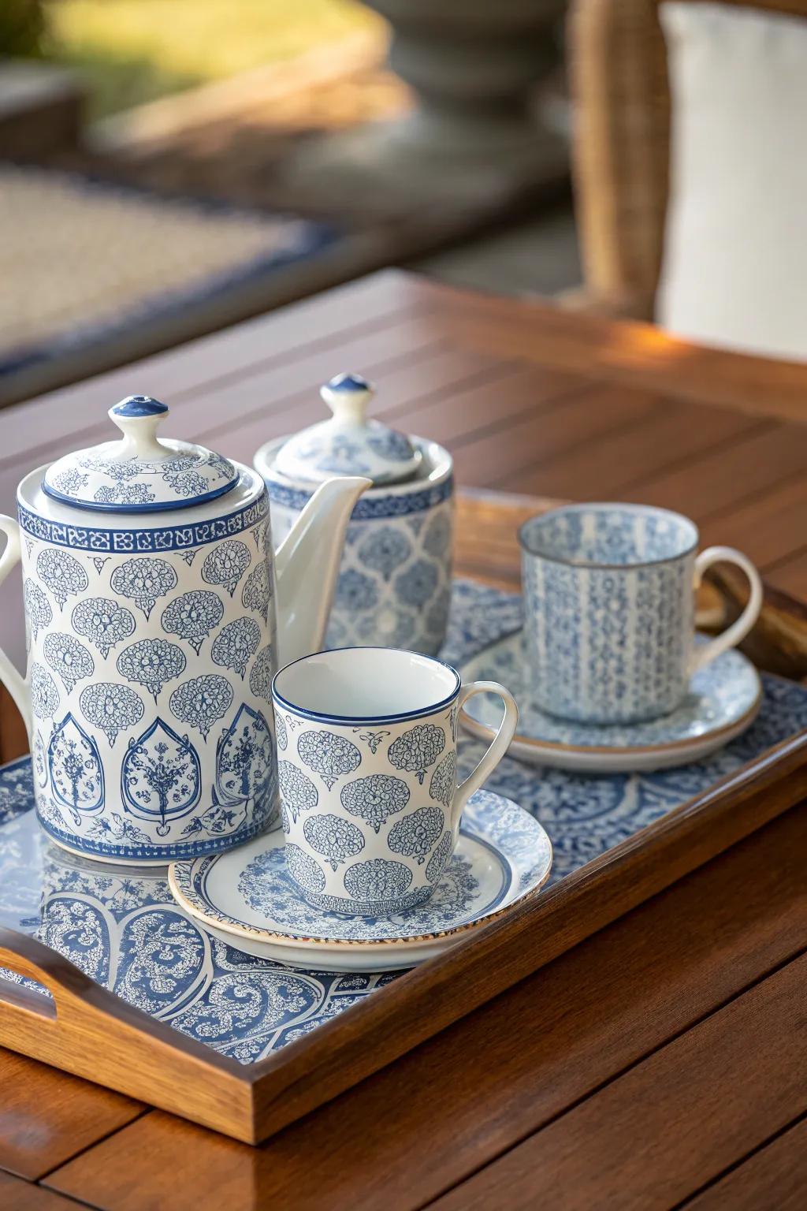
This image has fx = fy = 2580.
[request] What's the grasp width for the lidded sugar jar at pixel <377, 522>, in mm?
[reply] 82
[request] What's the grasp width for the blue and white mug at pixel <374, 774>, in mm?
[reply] 103
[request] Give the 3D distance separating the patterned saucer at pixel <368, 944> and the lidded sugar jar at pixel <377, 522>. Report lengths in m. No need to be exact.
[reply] 0.25
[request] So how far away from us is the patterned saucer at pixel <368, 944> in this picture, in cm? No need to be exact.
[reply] 97
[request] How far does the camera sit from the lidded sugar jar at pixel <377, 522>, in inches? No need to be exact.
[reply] 46
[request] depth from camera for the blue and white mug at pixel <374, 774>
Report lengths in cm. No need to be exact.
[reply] 97
